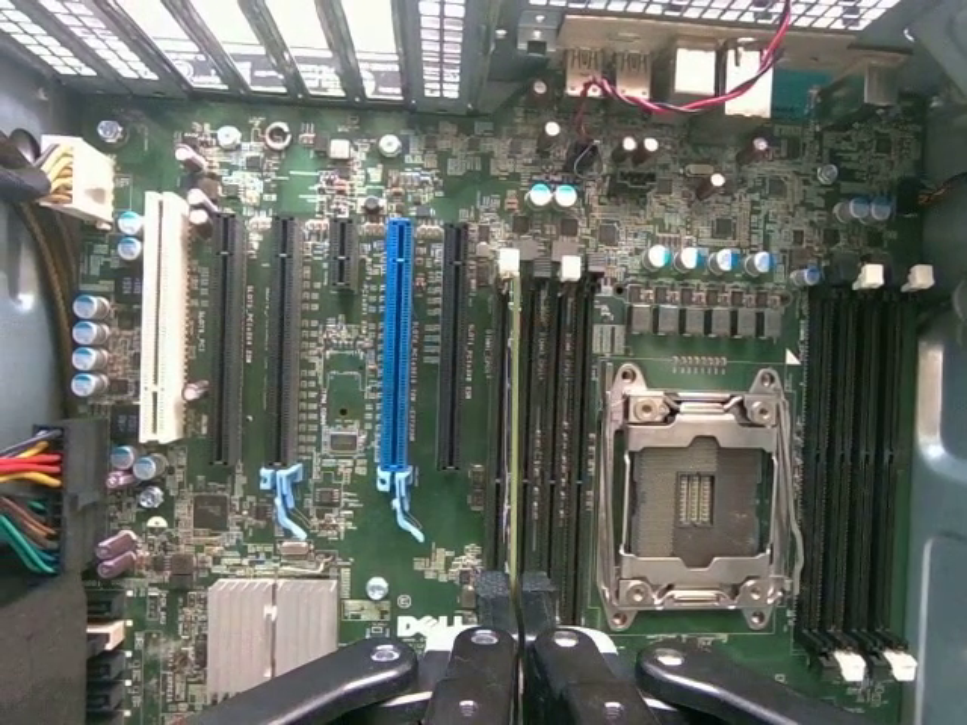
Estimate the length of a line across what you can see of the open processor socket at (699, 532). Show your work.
Actual span ≈ 8.4 cm
Edge pixels: (699, 391), (699, 609)
Span in pixels = 609 - 391 = 218 px
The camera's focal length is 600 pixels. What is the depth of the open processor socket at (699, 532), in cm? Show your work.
Depth = focal length × actual span / span in pixels = 600 × 8.4 / 218 = 23.1 cm
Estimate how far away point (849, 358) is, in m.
0.231
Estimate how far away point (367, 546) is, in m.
0.221
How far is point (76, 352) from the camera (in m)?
0.205
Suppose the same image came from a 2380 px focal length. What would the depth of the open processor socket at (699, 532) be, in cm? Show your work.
Depth = focal length × actual span / span in pixels = 2380 × 8.4 / 218 = 91.7 cm
